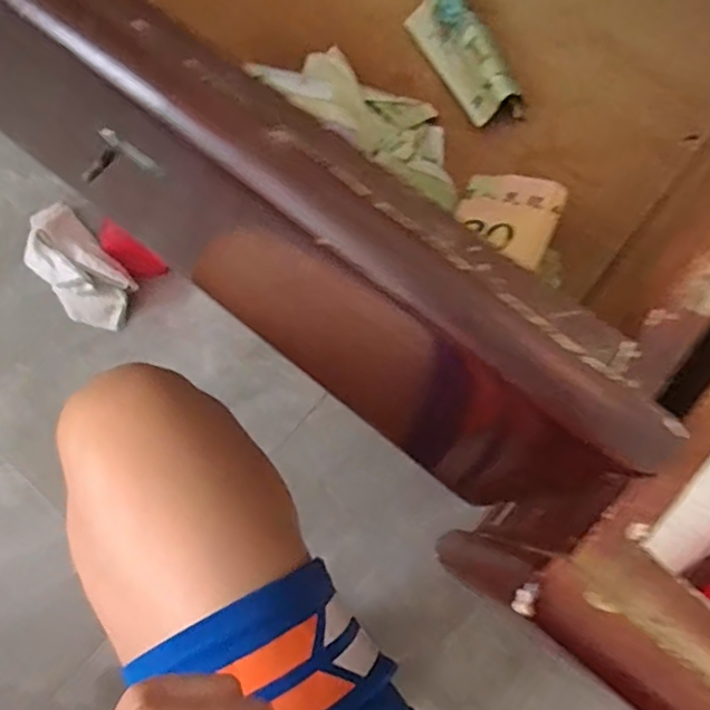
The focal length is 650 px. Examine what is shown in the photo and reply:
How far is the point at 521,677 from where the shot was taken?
734 mm

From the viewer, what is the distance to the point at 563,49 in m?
0.32

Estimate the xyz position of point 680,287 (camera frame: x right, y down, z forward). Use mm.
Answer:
(75, -15, 169)

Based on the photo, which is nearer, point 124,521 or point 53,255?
point 124,521

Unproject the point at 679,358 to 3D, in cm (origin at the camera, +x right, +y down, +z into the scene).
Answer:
(7.4, 0.2, 16.5)

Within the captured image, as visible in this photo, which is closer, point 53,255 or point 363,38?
point 363,38

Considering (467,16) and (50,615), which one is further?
(50,615)

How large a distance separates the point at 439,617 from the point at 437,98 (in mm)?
608

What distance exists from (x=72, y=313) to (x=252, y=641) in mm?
565

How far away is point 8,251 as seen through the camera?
0.81 metres

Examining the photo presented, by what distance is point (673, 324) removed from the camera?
16.5 centimetres

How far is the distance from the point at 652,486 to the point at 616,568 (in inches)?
0.89

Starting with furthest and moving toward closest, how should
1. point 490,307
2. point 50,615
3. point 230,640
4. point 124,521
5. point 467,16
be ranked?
point 50,615 → point 124,521 → point 230,640 → point 467,16 → point 490,307

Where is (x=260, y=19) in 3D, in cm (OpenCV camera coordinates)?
(-4.5, -15.1, 30.6)

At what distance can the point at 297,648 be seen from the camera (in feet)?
1.20

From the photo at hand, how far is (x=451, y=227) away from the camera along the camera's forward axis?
0.542ft

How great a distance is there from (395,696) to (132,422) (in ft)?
0.80

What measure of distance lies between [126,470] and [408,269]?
31.2 cm

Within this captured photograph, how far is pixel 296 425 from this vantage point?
2.643 ft

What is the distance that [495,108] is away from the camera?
292 millimetres

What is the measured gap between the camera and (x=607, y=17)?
1.087ft

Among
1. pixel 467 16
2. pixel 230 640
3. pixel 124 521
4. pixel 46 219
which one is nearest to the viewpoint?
pixel 467 16
